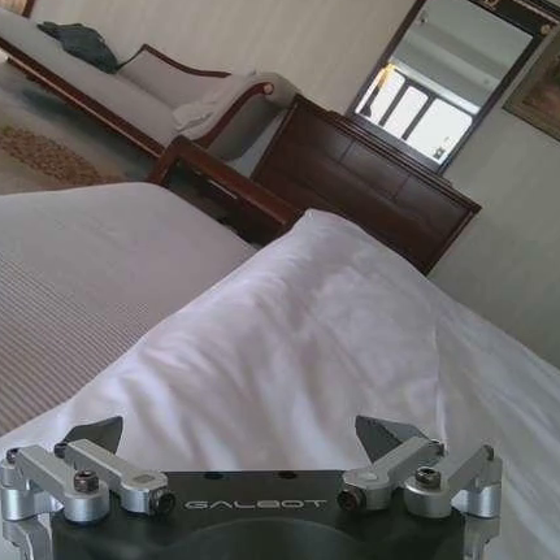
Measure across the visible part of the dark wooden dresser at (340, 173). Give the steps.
Actual size ≈ 114.2 cm
Edges: (275, 136), (454, 238)
Size in the image = sqrt((454 - 275)^2 + (238 - 136)^2) = 206 px
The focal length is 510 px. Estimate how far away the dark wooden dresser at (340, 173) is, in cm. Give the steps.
Depth = focal length * actual size / size in the image = 510 * 114.2 / 206 = 282.7 cm
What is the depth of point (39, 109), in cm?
315.0
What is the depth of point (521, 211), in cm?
302.8
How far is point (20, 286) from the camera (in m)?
0.726
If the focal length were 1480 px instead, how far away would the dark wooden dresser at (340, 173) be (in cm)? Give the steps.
Depth = focal length * actual size / size in the image = 1480 * 114.2 / 206 = 820.5 cm
